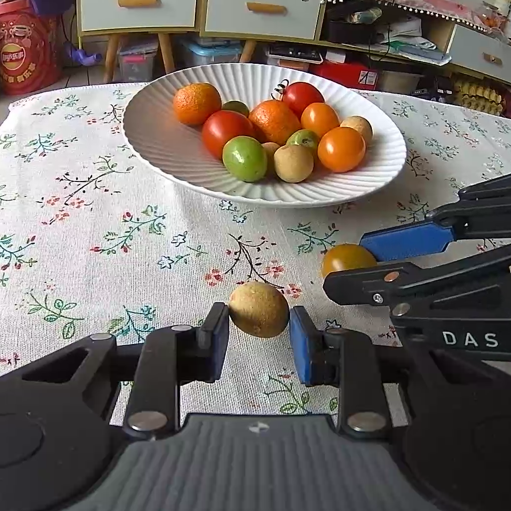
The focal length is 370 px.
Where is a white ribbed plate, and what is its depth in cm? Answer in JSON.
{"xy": [170, 148], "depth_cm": 24.3}
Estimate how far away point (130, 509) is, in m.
0.038
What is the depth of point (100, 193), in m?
0.241
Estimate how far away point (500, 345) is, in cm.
9.0
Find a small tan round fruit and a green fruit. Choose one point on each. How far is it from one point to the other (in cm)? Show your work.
Small tan round fruit: pixel (259, 308), depth ≈ 15.0 cm
Green fruit: pixel (243, 152), depth ≈ 22.7 cm
Gap in the image plane ≈ 8.0 cm
Depth gap = 22.7 - 15.0 = 7.7 cm
Total distance = √(gap in the image plane² + depth gap²) = √(8.0² + 7.7²) = 11.1 cm
